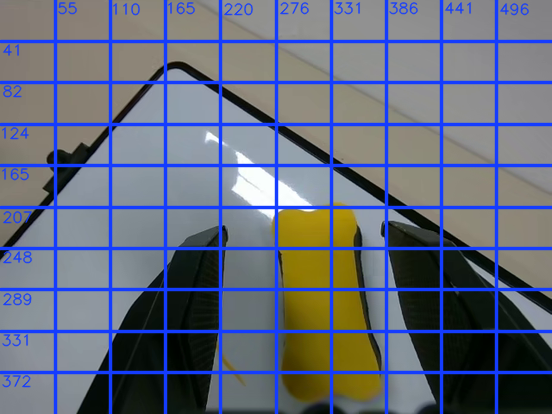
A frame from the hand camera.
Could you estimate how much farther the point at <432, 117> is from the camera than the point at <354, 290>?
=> about 4.5 cm
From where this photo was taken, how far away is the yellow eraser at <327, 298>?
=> about 13.2 cm
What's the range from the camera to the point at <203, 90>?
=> about 19.2 cm
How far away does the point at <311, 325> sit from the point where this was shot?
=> about 13.0 cm
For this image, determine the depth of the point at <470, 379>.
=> about 6.5 cm
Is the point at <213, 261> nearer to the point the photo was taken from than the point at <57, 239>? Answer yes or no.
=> yes
